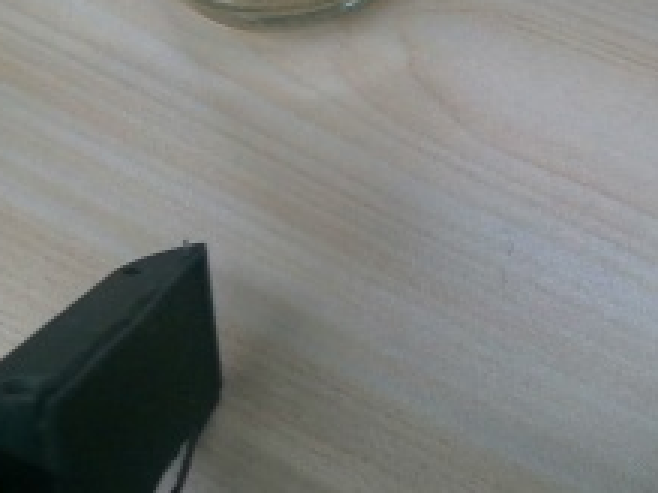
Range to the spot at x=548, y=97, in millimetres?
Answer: Approximately 117 mm.
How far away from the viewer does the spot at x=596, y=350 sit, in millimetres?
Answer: Approximately 95 mm.
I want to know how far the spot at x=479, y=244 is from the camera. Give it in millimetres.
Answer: Approximately 106 mm.
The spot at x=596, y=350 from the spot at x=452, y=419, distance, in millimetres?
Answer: Approximately 24 mm.
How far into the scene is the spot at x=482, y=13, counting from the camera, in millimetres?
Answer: Approximately 129 mm.
